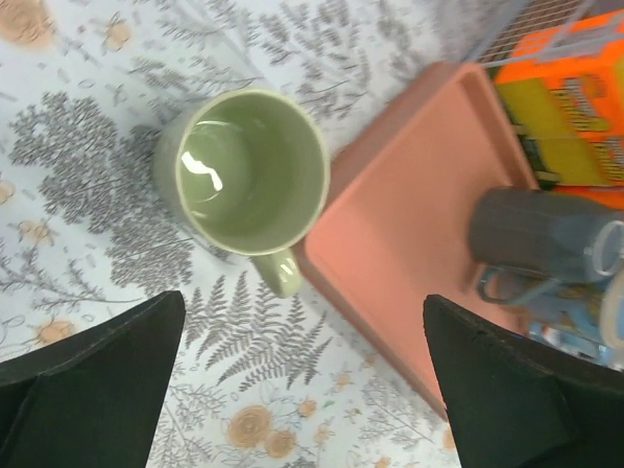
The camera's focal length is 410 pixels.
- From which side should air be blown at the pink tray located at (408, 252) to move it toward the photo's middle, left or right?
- right
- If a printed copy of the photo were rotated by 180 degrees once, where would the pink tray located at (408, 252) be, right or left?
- left
